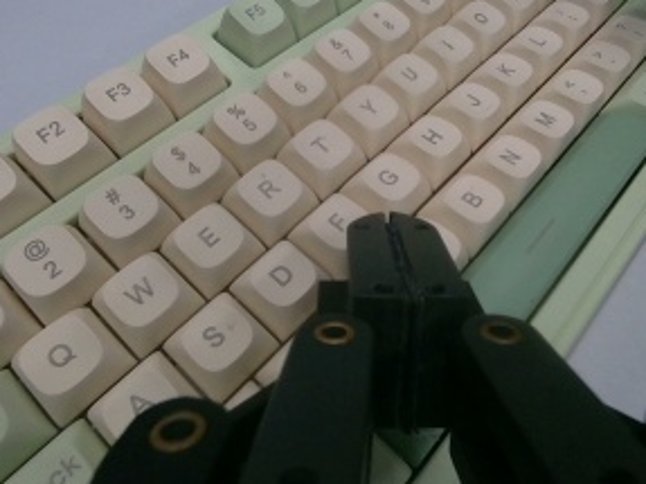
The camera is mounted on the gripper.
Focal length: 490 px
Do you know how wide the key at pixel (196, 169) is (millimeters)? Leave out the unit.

18

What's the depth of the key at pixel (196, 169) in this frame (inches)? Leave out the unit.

4.7

